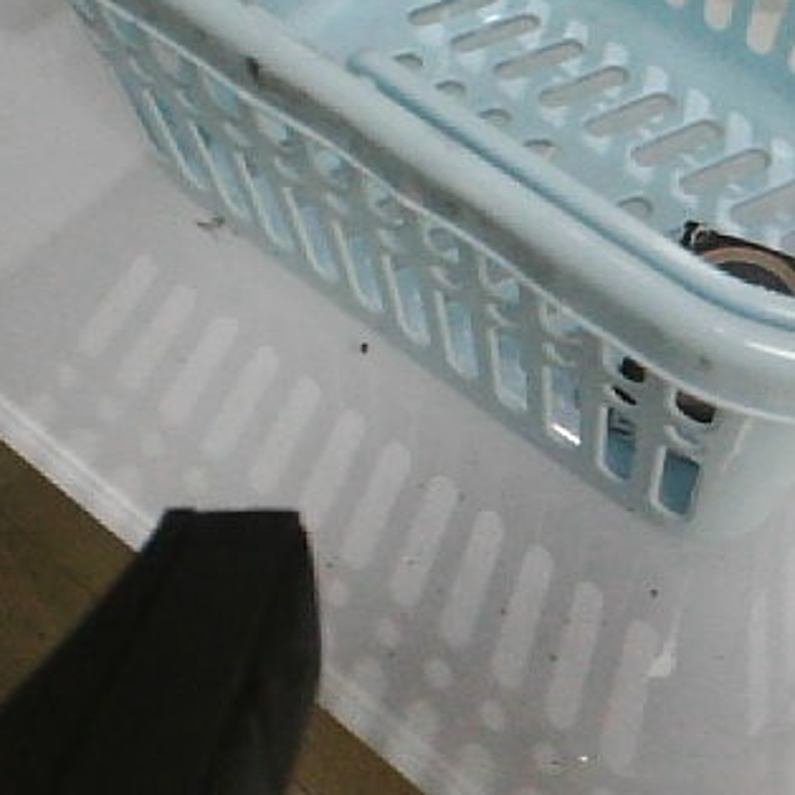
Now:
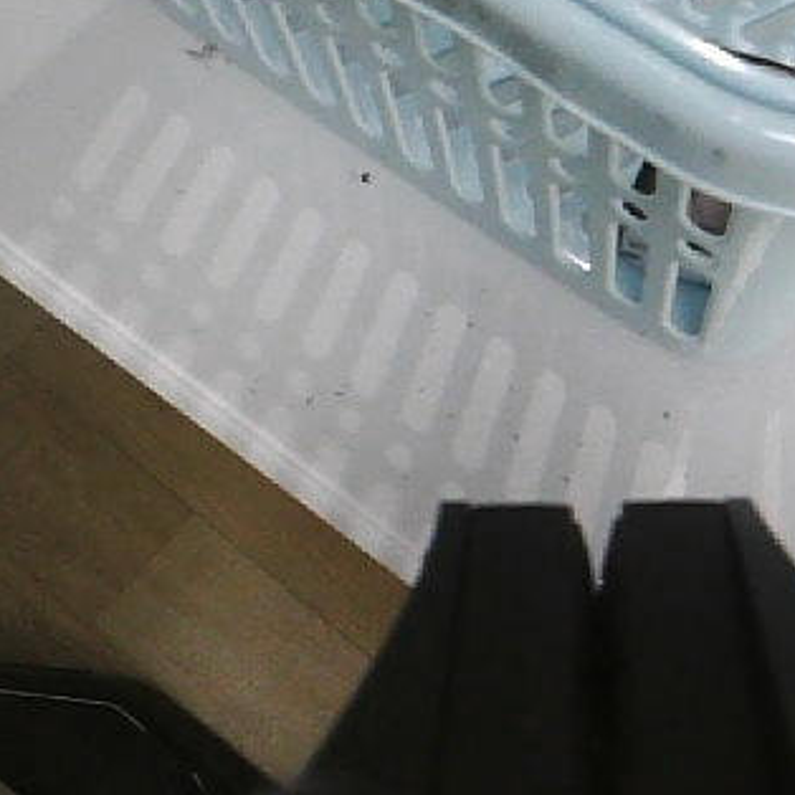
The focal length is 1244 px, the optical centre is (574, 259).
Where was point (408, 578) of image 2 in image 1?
[394, 760]
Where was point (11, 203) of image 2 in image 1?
[16, 369]
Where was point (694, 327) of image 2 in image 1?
[682, 506]
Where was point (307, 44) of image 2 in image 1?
[314, 224]
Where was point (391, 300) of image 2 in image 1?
[384, 470]
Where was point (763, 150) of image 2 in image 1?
[748, 361]
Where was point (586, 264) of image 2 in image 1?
[576, 439]
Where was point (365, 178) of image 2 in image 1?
[363, 348]
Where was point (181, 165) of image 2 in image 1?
[184, 334]
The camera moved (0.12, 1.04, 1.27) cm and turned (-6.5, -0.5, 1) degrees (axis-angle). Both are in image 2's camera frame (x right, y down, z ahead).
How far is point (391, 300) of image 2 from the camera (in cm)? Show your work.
Match in image 1: (384, 470)
Lens distortion: small
Without the rotation = (384, 470) rotated by (6.5, 0.5, -1) degrees = (400, 330)
Disparity in y = 330 − 300 = 30 px
Pixels from centre = 330 − 259 = 71 px
Depth = (focal length × move down − pixels from centre × move ahead) ÷ disparity = (1244 × 1.04 − 71 × 1.27) ÷ 30 = (1293.76 − 90.17) ÷ 30 = 1203.59 ÷ 30 = 40.1 cm
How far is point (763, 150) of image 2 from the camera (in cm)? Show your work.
Match in image 1: (748, 361)
Lens distortion: small
Without the rotation = (748, 361) rotated by (6.5, 0.5, -1) degrees = (759, 217)
Disparity in y = 217 − 150 = 67 px
Pixels from centre = 217 − 259 = -42 px
Depth = (focal length × move down − pixels from centre × move ahead) ÷ disparity = (1244 × 1.04 − (-42) × 1.27) ÷ 67 = (1293.76 − (-53.34)) ÷ 67 = 1347.1 ÷ 67 = 20.1 cm
